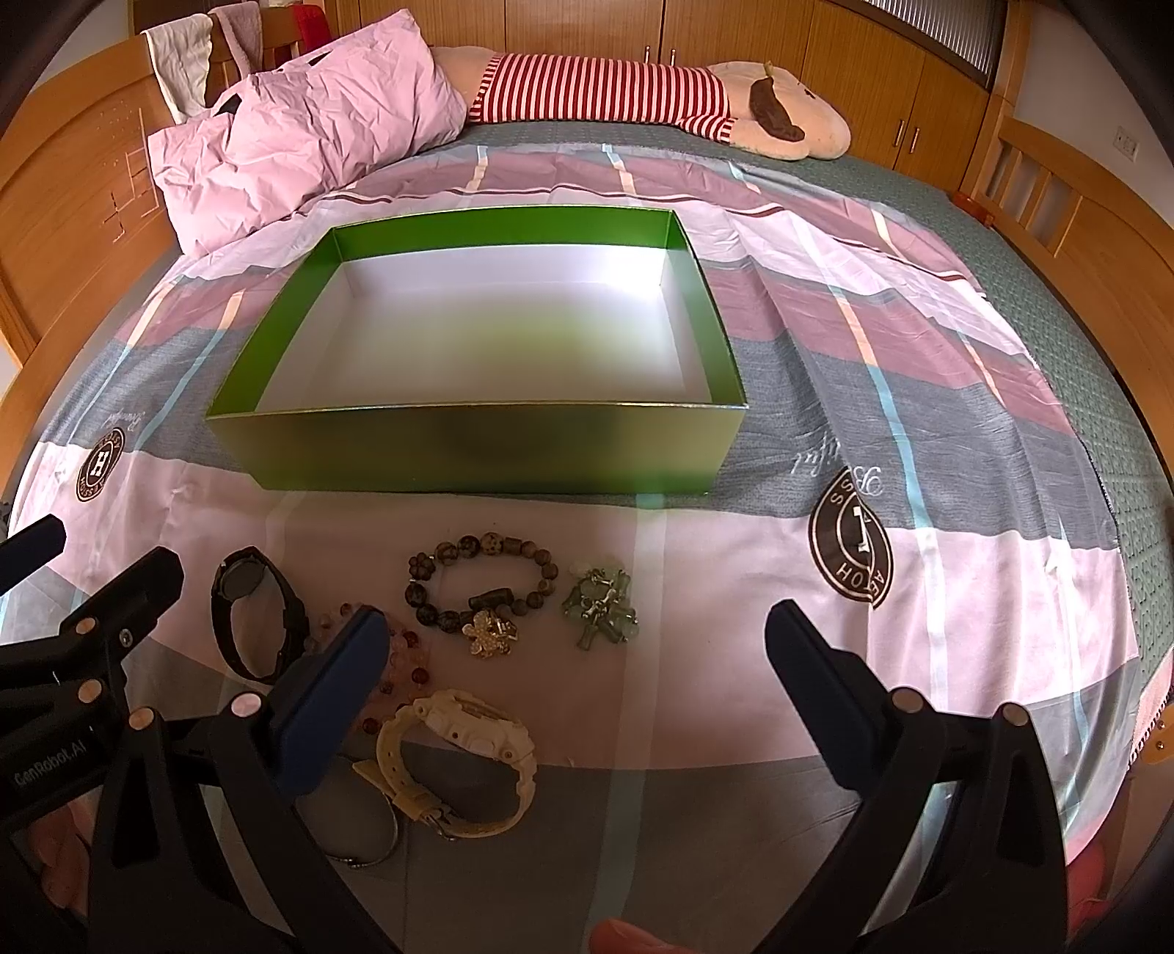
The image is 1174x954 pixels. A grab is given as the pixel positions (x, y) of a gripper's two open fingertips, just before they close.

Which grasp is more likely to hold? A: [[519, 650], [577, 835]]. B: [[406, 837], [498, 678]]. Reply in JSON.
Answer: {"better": "B", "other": "slips"}

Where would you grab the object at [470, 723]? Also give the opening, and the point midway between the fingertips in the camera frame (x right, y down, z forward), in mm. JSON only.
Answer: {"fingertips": [[429, 673], [486, 856]], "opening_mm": 88, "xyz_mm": [-52, 122, 158]}

